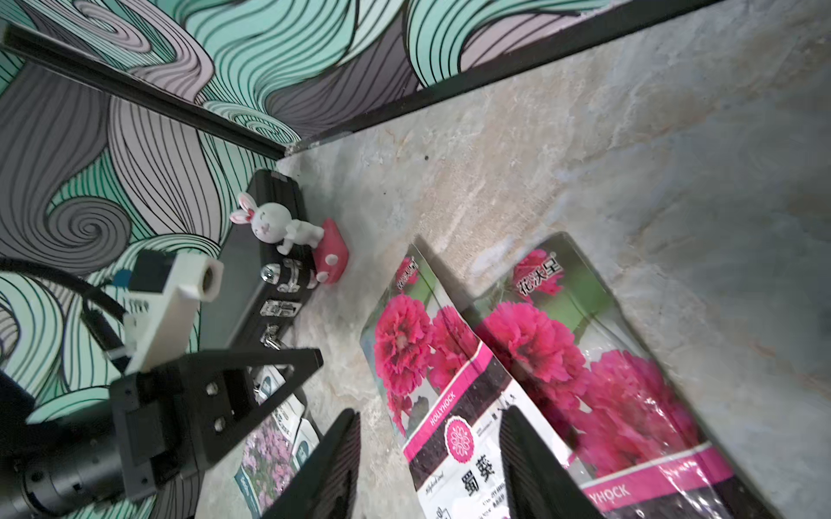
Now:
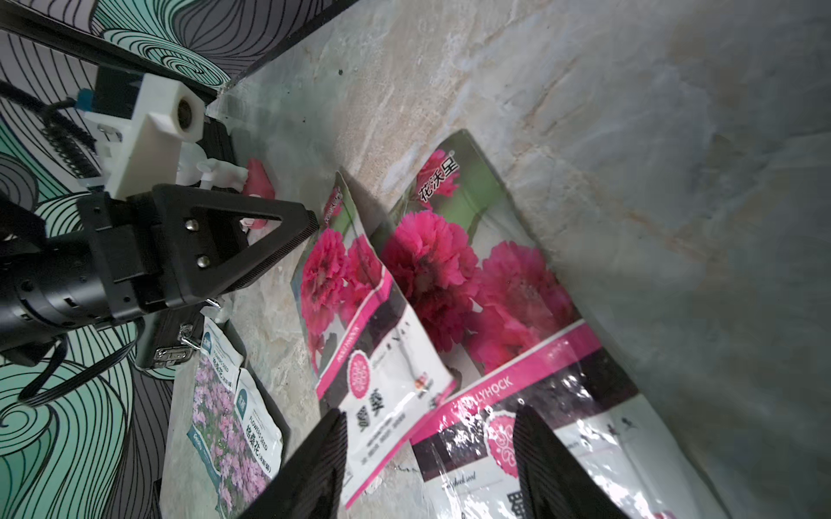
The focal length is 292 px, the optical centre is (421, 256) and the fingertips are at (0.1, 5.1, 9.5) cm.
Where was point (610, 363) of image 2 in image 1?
[746, 493]
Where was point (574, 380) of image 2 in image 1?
[705, 504]
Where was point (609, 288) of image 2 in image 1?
[737, 413]
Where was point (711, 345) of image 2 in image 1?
out of view
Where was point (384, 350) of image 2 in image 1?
[489, 419]
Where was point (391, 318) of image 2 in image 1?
[492, 391]
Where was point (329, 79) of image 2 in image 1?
[413, 162]
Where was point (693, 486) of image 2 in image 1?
out of view
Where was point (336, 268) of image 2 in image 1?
[420, 335]
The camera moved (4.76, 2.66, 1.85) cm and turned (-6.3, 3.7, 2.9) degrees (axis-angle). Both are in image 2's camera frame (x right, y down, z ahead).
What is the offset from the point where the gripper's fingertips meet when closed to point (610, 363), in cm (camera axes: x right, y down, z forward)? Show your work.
Same point in image 1: (746, 493)
Lens distortion: small
Without the rotation = (746, 493) rotated by (6.3, -3.7, -2.9) degrees = (695, 418)
Disparity in x = 695 - 610 = 85 px
Pixels from centre = 695 - 421 = 274 px
Depth = (focal length * move right - pixels from centre * move ahead) / disparity = (292 * 4.76 - 274 * 1.85) / 85 = (1389.92 - 506.9) / 85 = 883.02 / 85 = 10.4 cm
Right of the camera ≈ 6.7 cm
Down from the camera ≈ 3.5 cm
From the fingertips = (right, down, depth) - fingertips = (6.7, 3.5, 10.4) - (0.1, 5.1, 9.5) = (6.6, -1.6, 0.9) cm
If I closed now, would that point be between the fingertips? no
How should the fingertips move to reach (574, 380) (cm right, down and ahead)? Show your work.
Same point in image 1: (705, 504)
Lens distortion: small
Without the rotation = (705, 504) rotated by (6.3, -3.7, -2.9) degrees = (661, 430)
Disparity in x = 661 - 574 = 87 px
Pixels from centre = 661 - 421 = 240 px
Depth = (focal length * move right - pixels from centre * move ahead) / disparity = (292 * 4.76 - 240 * 1.85) / 87 = (1389.92 - 444) / 87 = 945.92 / 87 = 10.9 cm
Right of the camera ≈ 5.7 cm
Down from the camera ≈ 4.3 cm
From the fingertips = (right, down, depth) - fingertips = (5.7, 4.3, 10.9) - (0.1, 5.1, 9.5) = (5.6, -0.8, 1.4) cm
If I closed now, would that point be between the fingertips? no
